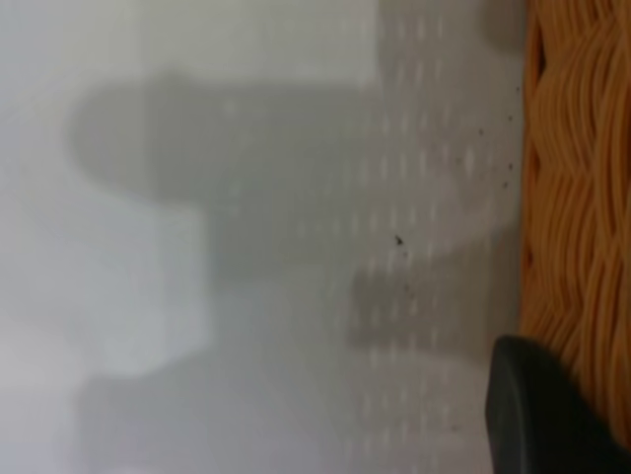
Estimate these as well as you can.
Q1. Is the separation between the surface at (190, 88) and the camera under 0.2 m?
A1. yep

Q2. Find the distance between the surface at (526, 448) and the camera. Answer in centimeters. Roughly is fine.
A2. 9 cm

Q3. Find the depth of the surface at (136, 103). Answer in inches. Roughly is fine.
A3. 6 in

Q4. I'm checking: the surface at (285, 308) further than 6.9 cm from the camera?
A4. yep

